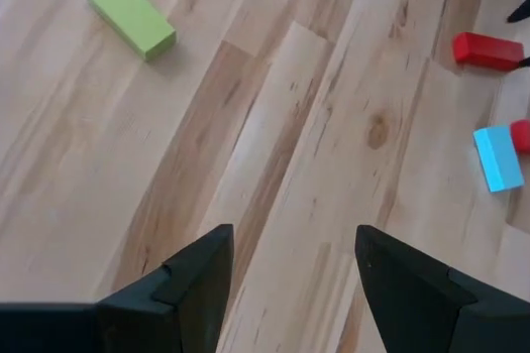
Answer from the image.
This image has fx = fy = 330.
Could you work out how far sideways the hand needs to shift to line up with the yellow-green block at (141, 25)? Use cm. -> Left 10.1 cm
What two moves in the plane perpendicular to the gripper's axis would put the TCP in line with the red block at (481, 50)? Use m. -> Right 0.191 m / up 0.070 m
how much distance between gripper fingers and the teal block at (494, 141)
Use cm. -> 28.1 cm
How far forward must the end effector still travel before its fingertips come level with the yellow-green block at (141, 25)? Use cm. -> 15.4 cm
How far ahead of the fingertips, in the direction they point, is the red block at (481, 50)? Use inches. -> 9.5 in
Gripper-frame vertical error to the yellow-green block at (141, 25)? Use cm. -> Up 8.2 cm
